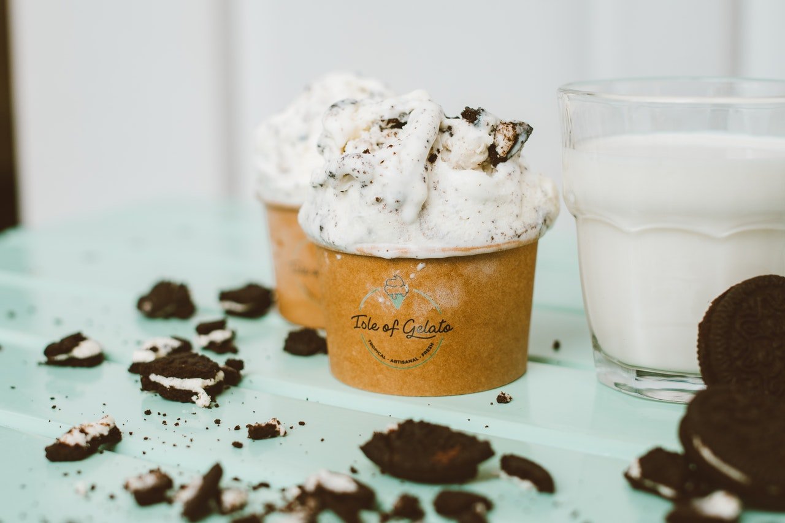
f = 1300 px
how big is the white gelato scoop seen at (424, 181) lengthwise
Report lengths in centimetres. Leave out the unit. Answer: 8.0
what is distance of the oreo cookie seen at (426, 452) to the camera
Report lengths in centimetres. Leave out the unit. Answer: 37.6
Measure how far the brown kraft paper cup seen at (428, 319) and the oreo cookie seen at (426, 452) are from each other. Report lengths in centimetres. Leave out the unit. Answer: 6.3
